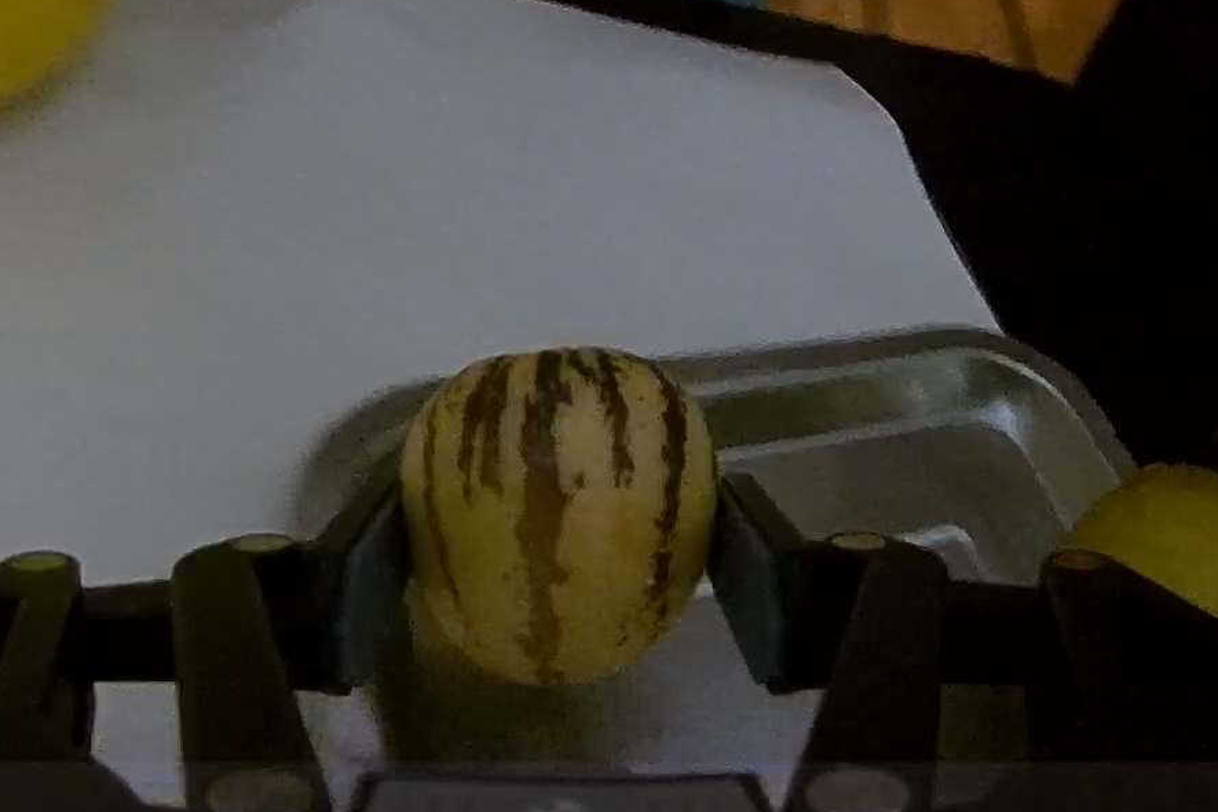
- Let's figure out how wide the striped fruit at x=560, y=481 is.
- Approximately 4.3 centimeters.
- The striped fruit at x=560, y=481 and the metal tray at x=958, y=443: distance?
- Approximately 16.1 centimeters.
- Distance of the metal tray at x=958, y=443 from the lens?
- Approximately 25.1 centimeters.
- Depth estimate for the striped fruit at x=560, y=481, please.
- Approximately 13.0 centimeters.
